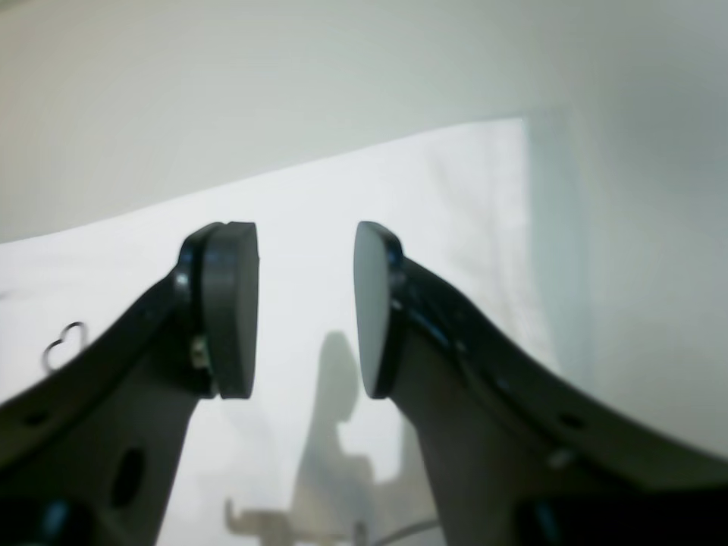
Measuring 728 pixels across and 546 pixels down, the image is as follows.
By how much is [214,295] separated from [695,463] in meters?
0.078

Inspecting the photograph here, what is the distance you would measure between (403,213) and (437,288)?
169mm

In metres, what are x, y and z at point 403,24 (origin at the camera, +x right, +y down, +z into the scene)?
(0.027, -0.173, 0.292)

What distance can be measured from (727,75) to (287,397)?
30.9 centimetres

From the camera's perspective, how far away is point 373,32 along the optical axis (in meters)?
0.294

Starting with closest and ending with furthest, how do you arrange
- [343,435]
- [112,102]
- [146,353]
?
[146,353]
[343,435]
[112,102]

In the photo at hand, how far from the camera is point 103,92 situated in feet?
1.032

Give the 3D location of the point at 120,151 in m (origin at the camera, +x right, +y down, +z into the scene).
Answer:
(-0.182, -0.091, 0.295)

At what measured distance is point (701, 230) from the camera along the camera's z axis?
0.753 feet

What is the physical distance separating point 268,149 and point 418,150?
10.0 centimetres

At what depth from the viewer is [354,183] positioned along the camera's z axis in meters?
0.262

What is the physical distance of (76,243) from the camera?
27.7 cm

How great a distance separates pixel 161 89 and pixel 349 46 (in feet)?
0.482

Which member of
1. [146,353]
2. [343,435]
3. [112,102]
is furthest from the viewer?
[112,102]

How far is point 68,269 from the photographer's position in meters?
0.271

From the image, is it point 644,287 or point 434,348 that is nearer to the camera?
point 434,348

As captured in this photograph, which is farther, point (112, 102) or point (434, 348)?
point (112, 102)

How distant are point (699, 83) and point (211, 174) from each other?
299mm

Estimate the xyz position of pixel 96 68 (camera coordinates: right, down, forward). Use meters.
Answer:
(-0.221, -0.169, 0.324)

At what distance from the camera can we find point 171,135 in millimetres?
292

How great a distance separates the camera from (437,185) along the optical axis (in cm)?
25.4

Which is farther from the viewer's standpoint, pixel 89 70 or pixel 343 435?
pixel 89 70

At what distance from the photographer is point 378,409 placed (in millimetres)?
223
